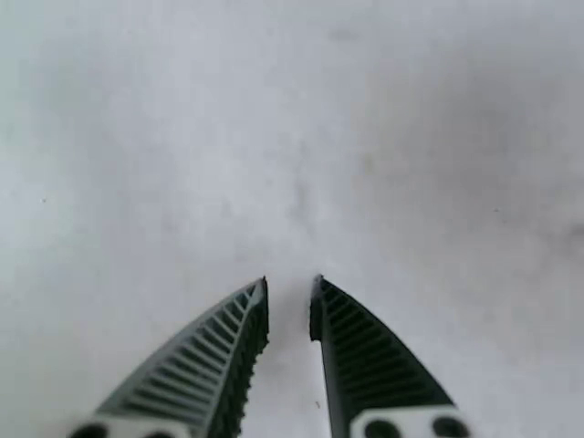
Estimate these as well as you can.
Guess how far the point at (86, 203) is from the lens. 146 mm
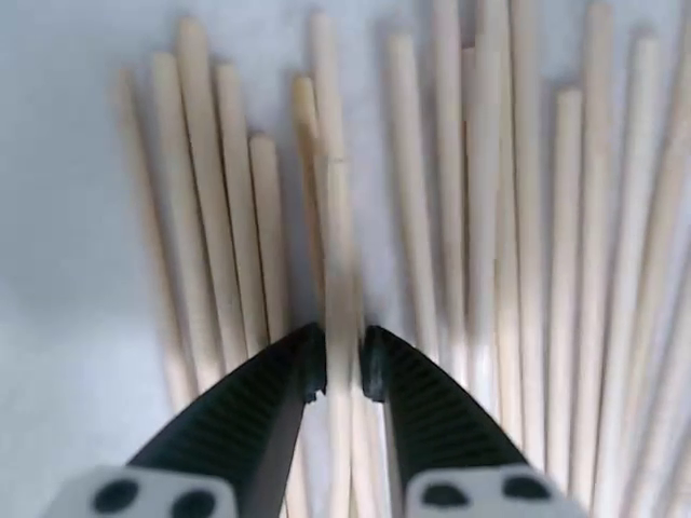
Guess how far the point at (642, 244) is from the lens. 128 mm
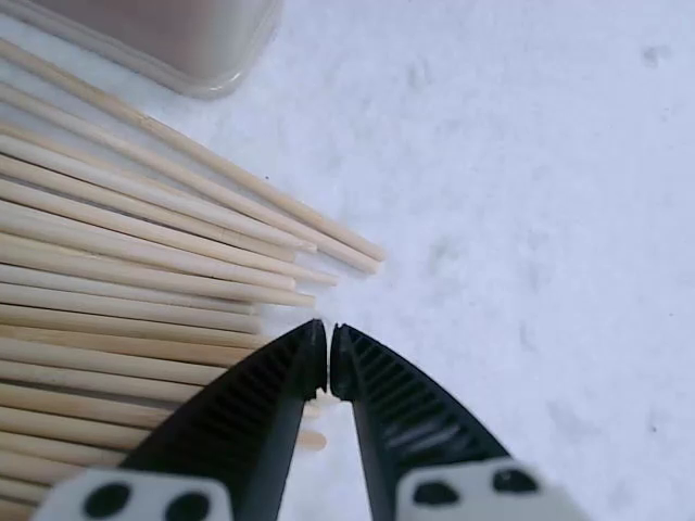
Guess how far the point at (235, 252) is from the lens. 178 mm
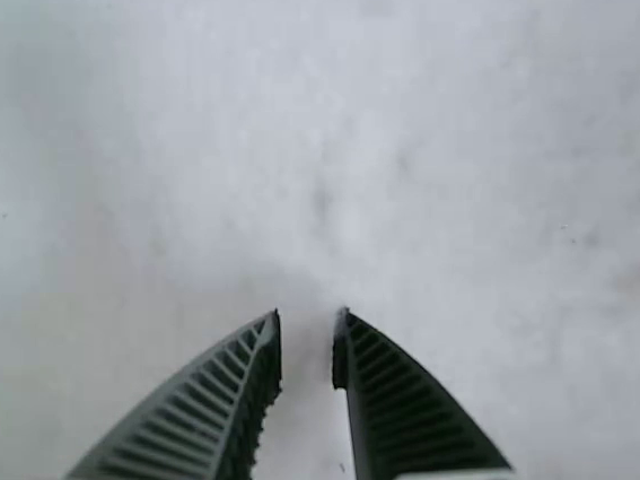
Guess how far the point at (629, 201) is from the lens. 147 mm
